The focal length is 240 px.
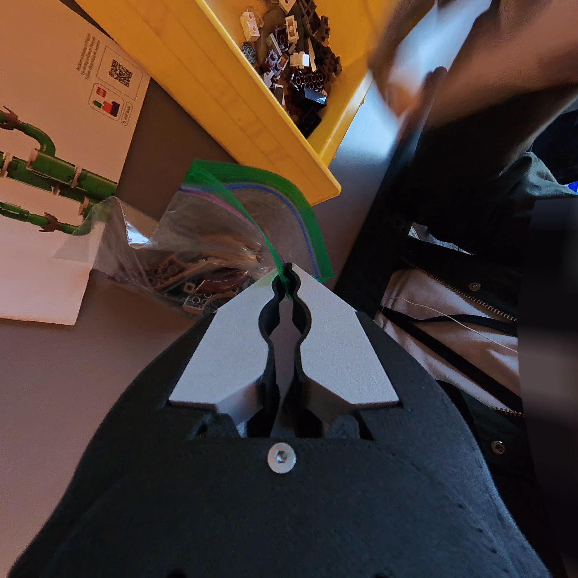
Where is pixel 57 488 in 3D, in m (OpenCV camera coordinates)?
(-0.175, 0.151, 0.183)

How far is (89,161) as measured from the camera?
0.546ft

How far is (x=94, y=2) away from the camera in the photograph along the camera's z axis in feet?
0.466

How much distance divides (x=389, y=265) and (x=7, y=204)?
410 mm

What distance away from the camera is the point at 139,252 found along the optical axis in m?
0.159

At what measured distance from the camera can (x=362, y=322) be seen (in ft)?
0.298

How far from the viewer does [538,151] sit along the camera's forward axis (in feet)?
4.089

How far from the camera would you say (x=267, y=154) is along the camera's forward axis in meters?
0.188

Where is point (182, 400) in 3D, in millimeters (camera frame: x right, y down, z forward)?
(-29, 30, 65)

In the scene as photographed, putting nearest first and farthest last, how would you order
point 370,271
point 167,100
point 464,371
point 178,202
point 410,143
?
point 178,202 → point 167,100 → point 464,371 → point 370,271 → point 410,143

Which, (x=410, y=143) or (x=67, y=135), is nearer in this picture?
(x=67, y=135)

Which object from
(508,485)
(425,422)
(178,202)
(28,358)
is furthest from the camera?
(508,485)

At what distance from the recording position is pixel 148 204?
0.629 feet

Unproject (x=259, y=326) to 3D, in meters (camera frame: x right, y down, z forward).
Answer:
(-0.011, 0.014, 0.089)

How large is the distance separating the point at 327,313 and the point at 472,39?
0.101 meters

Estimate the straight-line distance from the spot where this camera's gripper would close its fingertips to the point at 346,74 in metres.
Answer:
0.265

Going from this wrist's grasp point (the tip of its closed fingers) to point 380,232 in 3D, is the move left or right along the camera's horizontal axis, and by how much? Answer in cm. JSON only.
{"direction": "right", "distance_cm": 13.9}

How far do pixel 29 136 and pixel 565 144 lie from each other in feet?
6.192

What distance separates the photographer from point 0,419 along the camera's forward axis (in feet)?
0.522

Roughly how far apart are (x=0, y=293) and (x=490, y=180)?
1.712 ft

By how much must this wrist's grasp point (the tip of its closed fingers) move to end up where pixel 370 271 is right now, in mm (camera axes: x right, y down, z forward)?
(122, -11, 208)

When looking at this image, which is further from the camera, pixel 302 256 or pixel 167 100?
pixel 167 100

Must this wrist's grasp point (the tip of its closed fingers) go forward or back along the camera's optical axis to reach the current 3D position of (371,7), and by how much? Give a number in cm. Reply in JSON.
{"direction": "forward", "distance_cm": 8.0}

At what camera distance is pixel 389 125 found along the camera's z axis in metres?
0.370

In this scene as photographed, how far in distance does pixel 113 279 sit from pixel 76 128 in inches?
4.00

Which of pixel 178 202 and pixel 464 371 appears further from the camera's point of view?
pixel 464 371

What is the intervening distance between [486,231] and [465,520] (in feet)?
1.477
